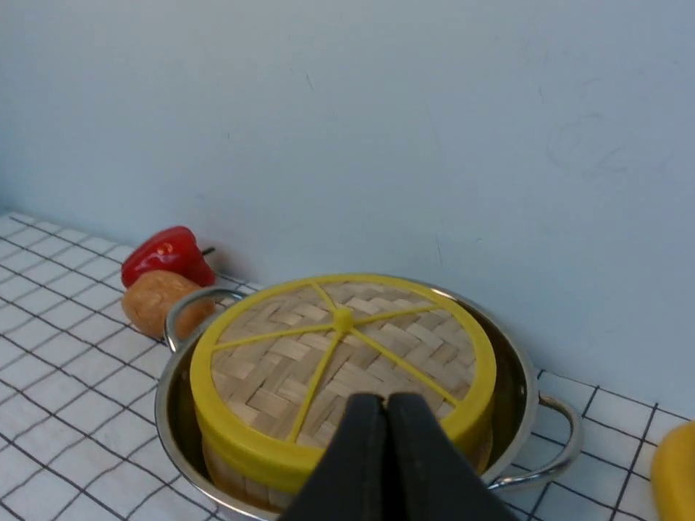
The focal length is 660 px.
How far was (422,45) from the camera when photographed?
52.6 cm

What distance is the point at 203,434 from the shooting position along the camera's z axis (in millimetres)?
451

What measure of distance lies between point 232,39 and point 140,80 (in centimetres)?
13.7

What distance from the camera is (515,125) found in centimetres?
51.9

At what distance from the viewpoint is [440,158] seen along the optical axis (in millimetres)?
565

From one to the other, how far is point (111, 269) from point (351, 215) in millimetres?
361

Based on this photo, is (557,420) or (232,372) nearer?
(232,372)

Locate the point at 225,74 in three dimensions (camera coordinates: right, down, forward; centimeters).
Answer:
(-11.6, -17.8, 63.6)

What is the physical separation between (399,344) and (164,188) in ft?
1.294

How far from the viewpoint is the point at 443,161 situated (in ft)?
1.853

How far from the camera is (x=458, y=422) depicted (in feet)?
1.394

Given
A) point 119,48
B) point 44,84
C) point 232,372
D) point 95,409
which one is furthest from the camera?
point 44,84

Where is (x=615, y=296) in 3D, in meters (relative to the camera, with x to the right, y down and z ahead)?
(0.223, 0.030, 0.543)

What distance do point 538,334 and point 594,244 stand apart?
108 mm

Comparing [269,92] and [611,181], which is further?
[269,92]

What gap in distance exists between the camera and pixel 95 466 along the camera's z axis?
1.750ft

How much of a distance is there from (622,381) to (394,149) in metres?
0.287

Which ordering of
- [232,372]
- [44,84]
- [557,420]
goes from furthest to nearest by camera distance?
[44,84] → [557,420] → [232,372]

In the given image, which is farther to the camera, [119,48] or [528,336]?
[119,48]

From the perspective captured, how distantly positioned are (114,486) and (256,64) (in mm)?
382

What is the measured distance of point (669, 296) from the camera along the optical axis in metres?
0.519

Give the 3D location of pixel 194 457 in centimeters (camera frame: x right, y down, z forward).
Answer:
(-10.4, 13.5, 45.0)

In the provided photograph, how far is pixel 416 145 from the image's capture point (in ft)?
1.868
